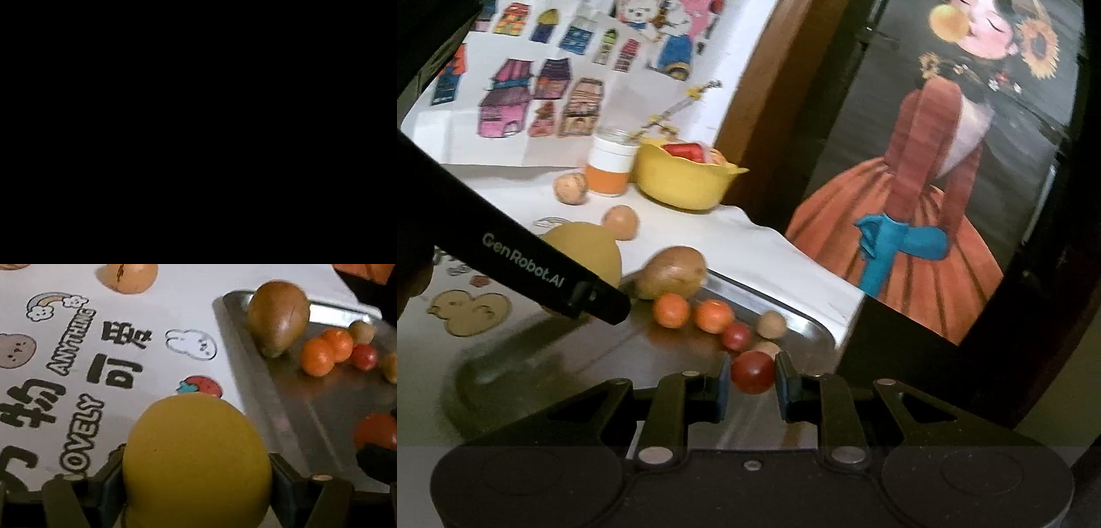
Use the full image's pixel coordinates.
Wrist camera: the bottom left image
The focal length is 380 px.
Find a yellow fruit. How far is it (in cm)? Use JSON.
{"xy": [197, 475], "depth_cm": 11.8}
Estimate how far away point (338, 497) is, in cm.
9.0
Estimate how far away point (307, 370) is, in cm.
28.5
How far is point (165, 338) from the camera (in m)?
0.28
